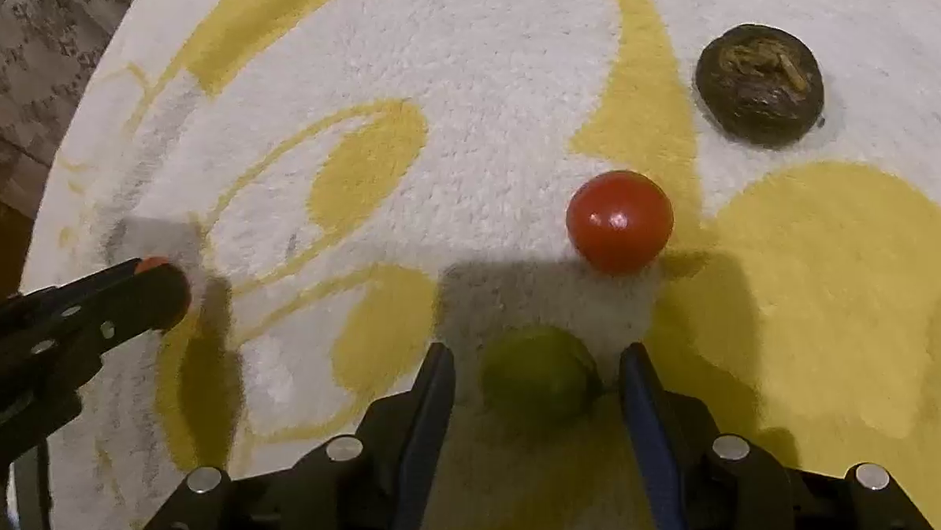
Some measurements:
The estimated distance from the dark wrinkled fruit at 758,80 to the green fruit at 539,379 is 10.0 cm.
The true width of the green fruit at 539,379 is 2.9 cm.
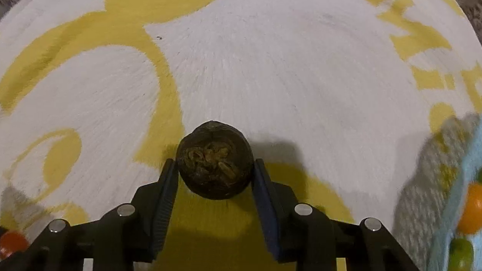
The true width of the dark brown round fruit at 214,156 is 3.6 cm.
